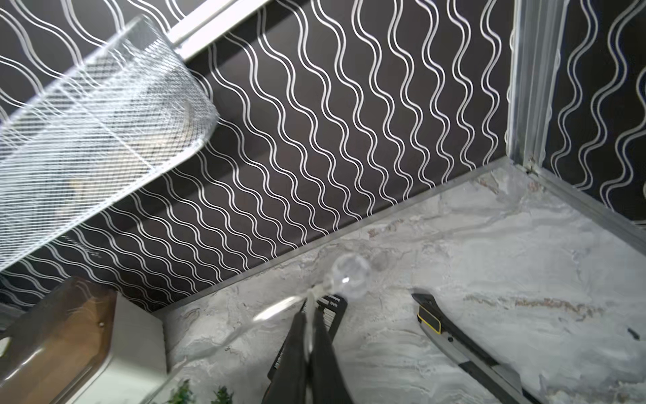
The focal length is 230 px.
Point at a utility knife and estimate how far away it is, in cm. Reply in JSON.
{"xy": [451, 332], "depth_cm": 27.4}
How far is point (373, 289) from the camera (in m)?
0.373
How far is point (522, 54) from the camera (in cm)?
33.6
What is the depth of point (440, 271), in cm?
34.3
